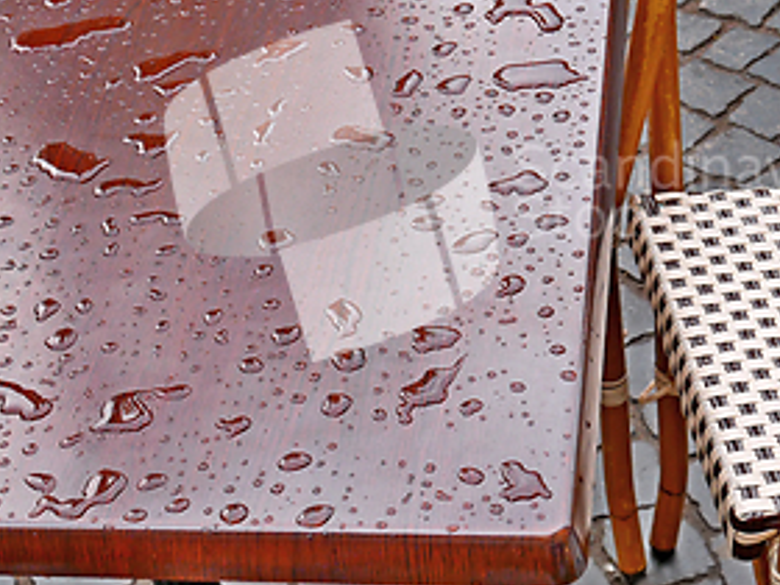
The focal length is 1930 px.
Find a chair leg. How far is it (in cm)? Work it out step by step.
Location: (619, 444)
Edge pixels: (614, 266), (628, 575)
Apparent size = sqrt((628 - 614)^2 + (575 - 266)^2) = 309 px
Real size ≈ 25.0 cm
Depth = focal length * real size / apparent size = 1930 * 25.0 / 309 = 156.1 cm
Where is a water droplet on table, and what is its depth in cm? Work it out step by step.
Location: (68, 32)
Edge pixels: (15, 45), (126, 20)
Apparent size = sqrt((126 - 15)^2 + (45 - 20)^2) = 114 px
Real size ≈ 7.9 cm
Depth = focal length * real size / apparent size = 1930 * 7.9 / 114 = 133.7 cm
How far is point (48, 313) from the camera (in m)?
1.138
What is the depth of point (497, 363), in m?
1.087
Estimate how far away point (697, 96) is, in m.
2.160
